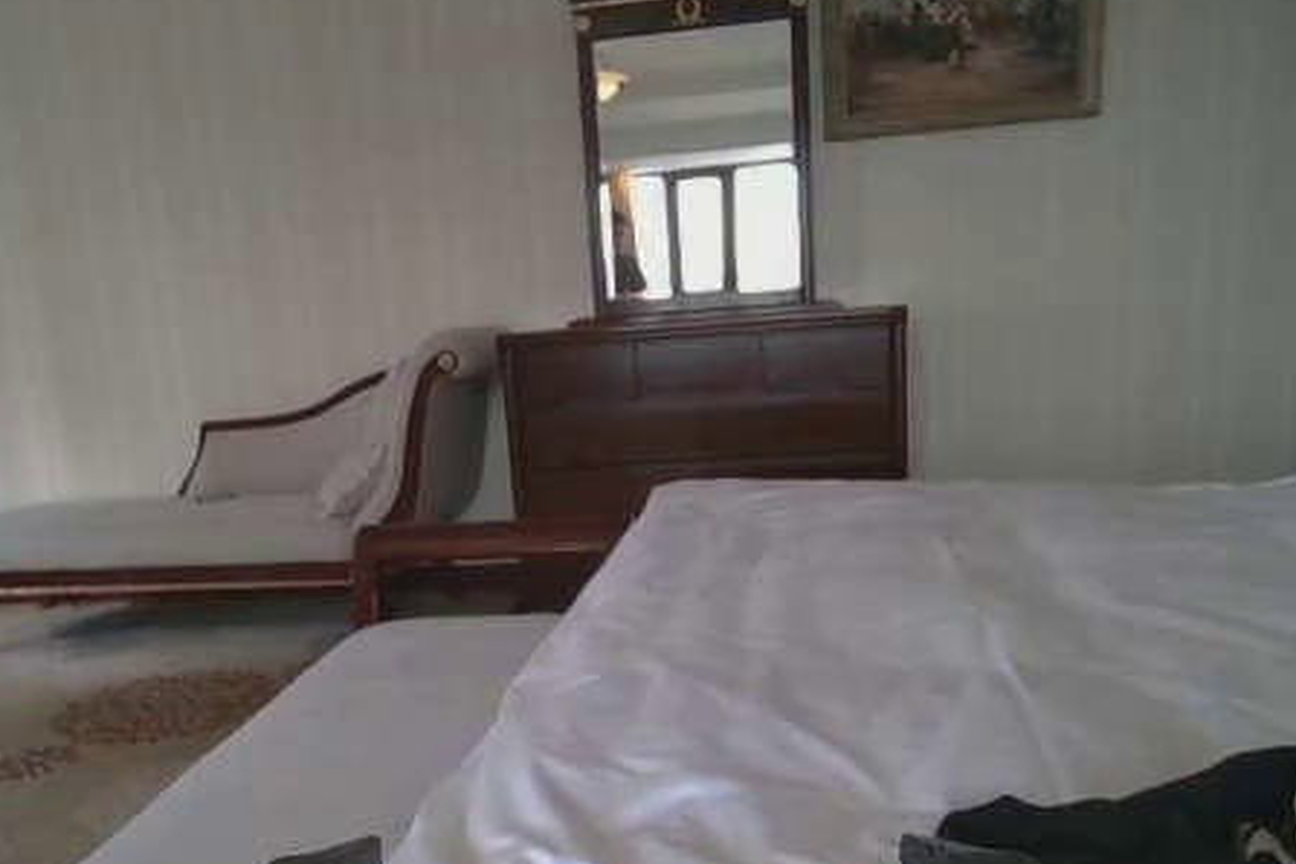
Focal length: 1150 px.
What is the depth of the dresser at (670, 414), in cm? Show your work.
True size ≈ 114.1 cm
Edges: (507, 428), (906, 396)
Apparent size = sqrt((906 - 507)^2 + (428 - 396)^2) = 400 px
Depth = focal length * true size / apparent size = 1150 * 114.1 / 400 = 328.0 cm
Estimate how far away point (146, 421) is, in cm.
403.5
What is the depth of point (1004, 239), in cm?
347.9
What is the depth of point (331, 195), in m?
3.745
